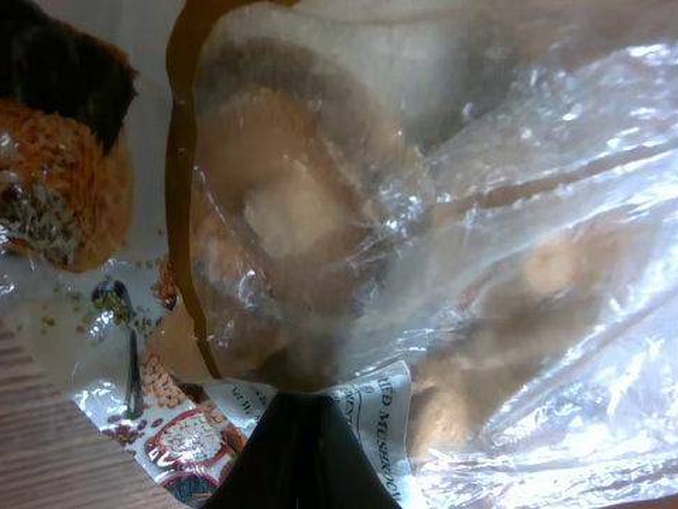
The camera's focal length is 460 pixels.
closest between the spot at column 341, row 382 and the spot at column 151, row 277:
spot at column 151, row 277
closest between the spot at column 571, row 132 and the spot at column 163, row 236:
spot at column 163, row 236
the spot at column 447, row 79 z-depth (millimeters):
96
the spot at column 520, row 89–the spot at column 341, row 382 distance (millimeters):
77
